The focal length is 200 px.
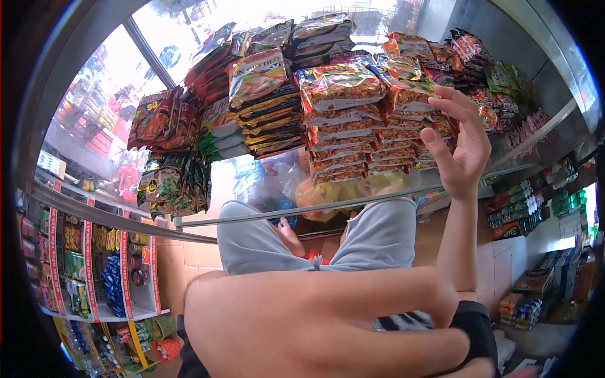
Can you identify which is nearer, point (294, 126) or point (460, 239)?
point (460, 239)

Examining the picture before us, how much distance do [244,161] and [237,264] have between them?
683 mm

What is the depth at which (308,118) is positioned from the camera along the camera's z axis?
26.4 centimetres

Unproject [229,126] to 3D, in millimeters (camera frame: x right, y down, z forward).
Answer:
(-201, -143, 411)

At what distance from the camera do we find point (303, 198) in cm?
87.9

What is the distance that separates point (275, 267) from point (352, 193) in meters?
0.562

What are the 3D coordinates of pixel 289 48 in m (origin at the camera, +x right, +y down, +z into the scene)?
(-0.057, -0.319, 0.361)

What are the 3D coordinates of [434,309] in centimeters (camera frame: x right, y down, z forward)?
(21.9, 22.4, 25.2)

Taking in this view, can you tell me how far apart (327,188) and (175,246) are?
1.145 m

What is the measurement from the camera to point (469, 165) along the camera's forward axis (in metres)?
0.175

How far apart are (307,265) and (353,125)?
360 mm

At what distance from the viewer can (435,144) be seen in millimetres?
180

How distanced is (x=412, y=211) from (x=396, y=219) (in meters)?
0.081

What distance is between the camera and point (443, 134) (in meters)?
0.380

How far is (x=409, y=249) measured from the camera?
0.470m

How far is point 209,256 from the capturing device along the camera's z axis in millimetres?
1085

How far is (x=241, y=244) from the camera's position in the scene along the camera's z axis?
1.558 feet

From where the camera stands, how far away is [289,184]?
956 mm

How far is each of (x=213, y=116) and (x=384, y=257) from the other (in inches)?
22.72
